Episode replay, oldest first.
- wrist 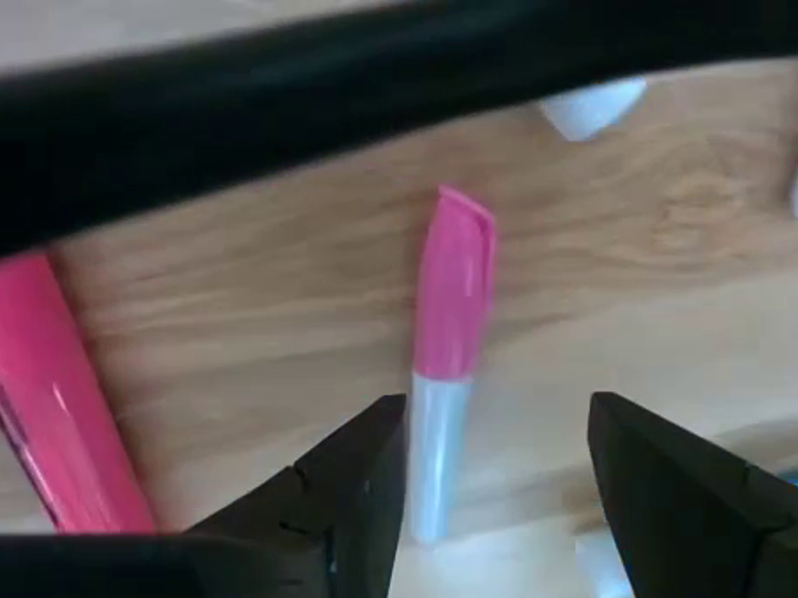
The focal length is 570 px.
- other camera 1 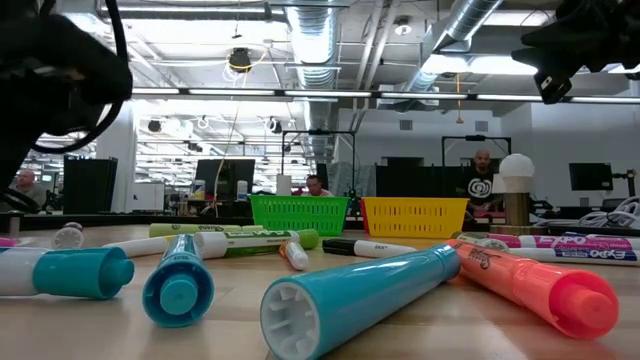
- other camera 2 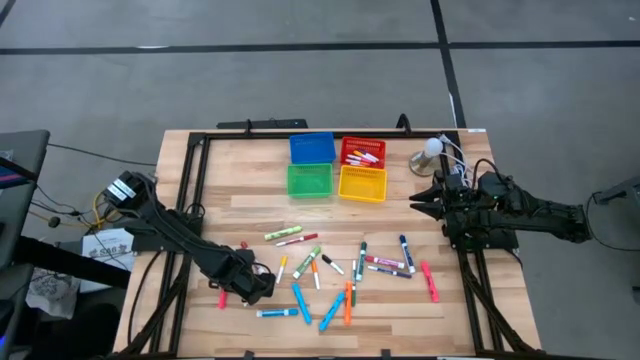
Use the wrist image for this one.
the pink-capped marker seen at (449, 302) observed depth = 115mm
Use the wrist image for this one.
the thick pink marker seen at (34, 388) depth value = 103mm
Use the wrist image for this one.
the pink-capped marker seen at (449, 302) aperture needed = 13mm
